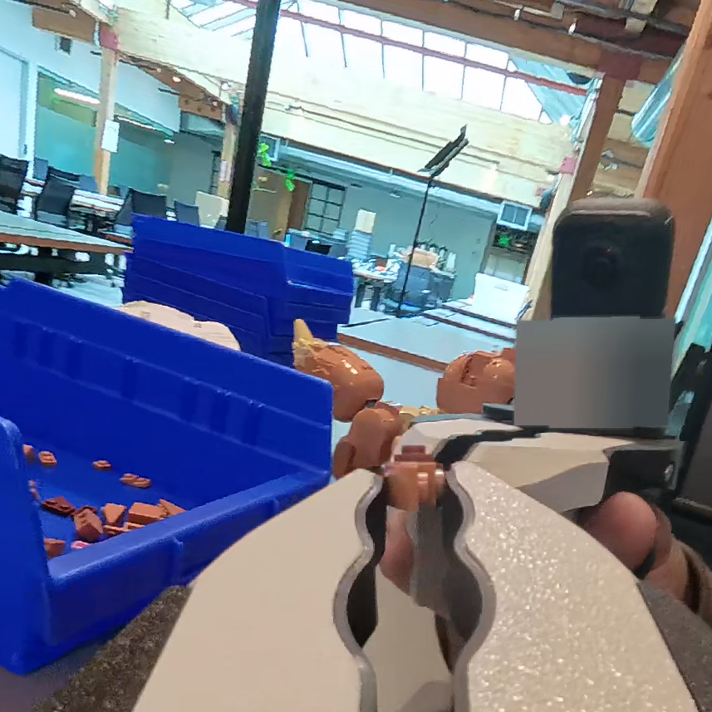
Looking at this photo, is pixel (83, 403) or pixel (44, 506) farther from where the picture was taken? Pixel (83, 403).
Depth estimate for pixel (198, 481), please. 435 millimeters.
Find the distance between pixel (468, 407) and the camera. 466 millimeters.
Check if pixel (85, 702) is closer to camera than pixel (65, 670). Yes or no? Yes.
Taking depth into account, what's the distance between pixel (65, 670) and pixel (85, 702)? 213 millimeters.
